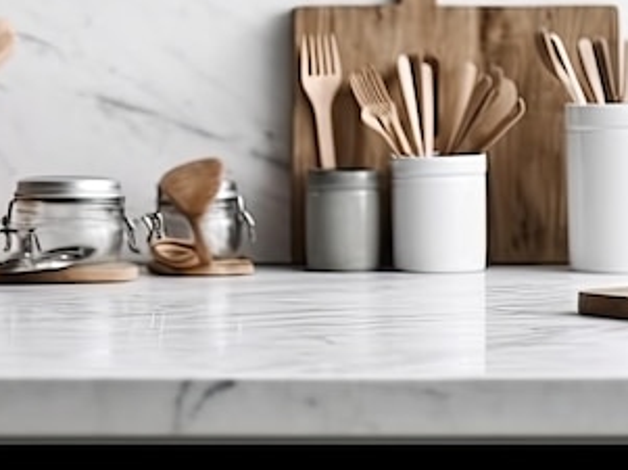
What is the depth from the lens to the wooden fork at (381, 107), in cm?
274.2
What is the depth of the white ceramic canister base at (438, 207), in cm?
268.8
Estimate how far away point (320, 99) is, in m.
2.78
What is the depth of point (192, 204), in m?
2.65
